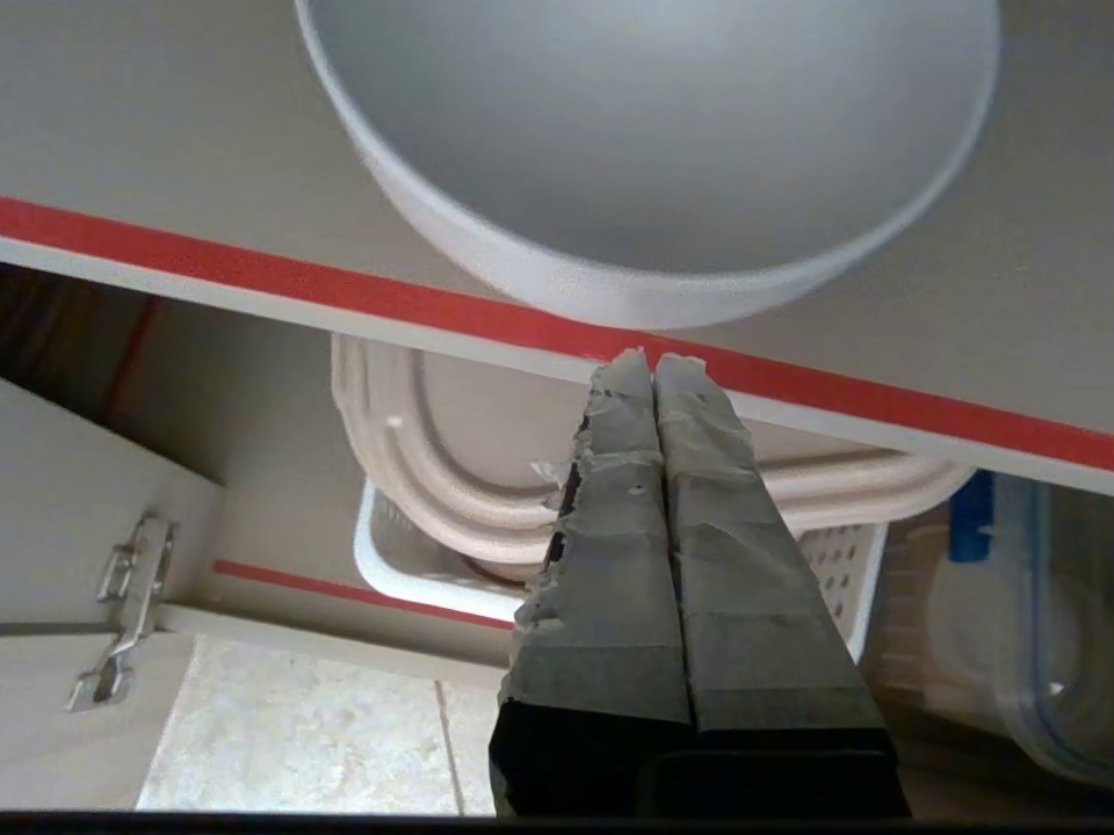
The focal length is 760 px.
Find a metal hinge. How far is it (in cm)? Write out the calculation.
Position in the image: (130, 589)
Opposite edges: (98, 706), (152, 513)
Size in the image = √((152 − 98)² + (706 − 513)²) = 200 px
Real size ≈ 11.5 cm
Depth = focal length × real size ÷ size in the image = 760 × 11.5 ÷ 200 = 43.7 cm
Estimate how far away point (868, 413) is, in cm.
17.6
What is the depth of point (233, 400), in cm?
57.8
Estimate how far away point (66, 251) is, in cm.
16.1
